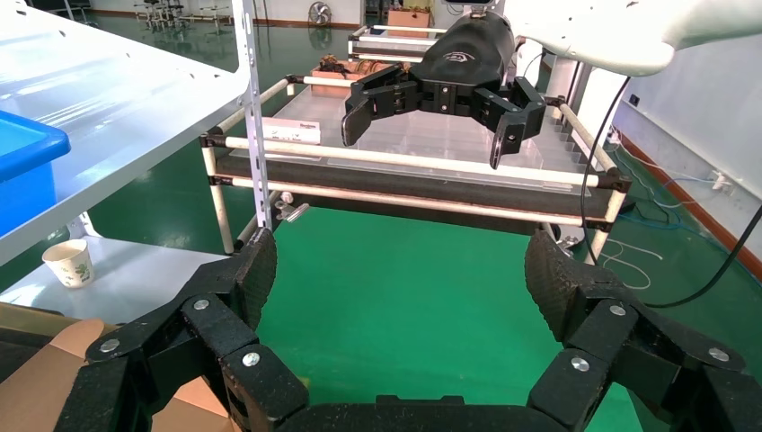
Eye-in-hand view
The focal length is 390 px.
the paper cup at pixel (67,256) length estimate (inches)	4
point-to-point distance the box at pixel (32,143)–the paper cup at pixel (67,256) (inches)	24
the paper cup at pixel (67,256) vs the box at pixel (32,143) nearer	box
